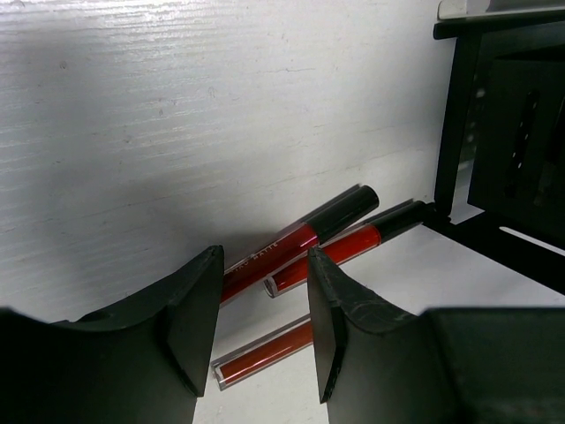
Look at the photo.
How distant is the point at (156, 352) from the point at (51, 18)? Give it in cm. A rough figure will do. 9 cm
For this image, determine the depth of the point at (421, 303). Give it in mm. 258 mm
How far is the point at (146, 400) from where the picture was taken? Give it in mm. 72 mm
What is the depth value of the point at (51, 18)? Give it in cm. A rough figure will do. 9 cm
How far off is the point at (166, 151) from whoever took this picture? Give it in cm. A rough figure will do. 12 cm
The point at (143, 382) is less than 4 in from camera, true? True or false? true
